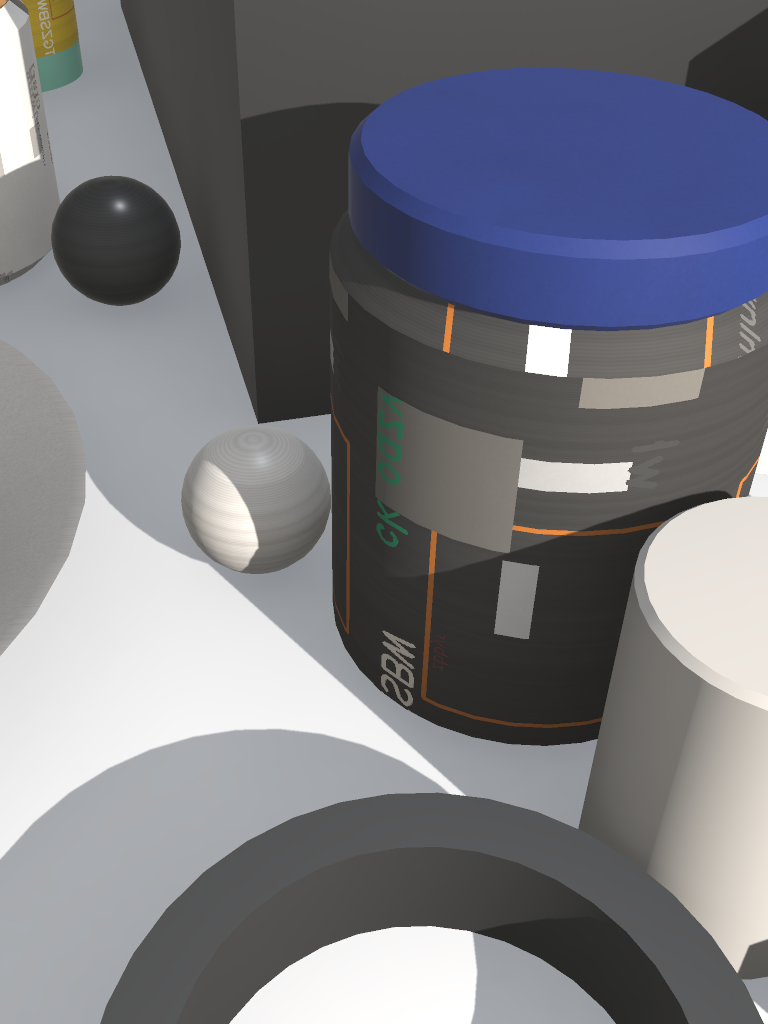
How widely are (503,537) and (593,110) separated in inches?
3.07

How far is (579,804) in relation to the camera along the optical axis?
0.225 metres

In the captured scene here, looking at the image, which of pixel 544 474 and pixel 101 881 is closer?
pixel 544 474

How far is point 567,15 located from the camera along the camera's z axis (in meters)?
0.272

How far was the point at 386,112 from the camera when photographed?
201 millimetres

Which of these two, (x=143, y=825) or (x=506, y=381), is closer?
(x=506, y=381)

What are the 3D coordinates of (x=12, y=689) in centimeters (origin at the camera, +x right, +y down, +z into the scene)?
(-7.9, 3.8, 24.4)

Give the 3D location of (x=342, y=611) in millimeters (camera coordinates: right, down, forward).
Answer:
(-9, 21, 243)

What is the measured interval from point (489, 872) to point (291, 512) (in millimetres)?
95

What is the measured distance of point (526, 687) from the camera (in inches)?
8.56

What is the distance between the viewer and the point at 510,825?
0.192 metres

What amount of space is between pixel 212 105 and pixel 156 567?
12.9cm

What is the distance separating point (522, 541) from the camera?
195mm

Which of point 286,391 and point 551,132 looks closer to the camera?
point 551,132

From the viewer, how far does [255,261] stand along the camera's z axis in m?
0.290

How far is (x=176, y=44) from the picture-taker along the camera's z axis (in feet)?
1.235

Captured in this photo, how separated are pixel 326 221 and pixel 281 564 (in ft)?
0.294
